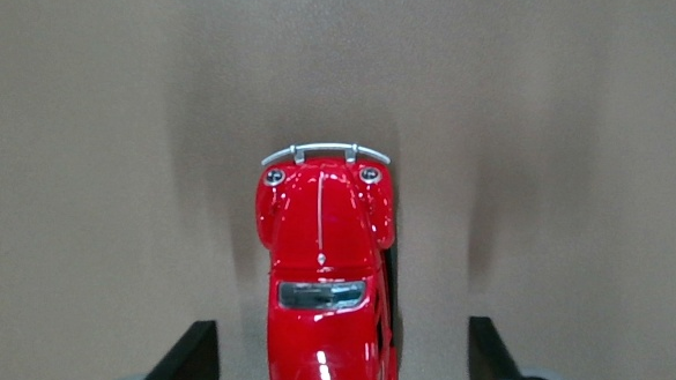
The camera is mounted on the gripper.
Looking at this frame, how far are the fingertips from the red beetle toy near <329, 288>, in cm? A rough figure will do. 4
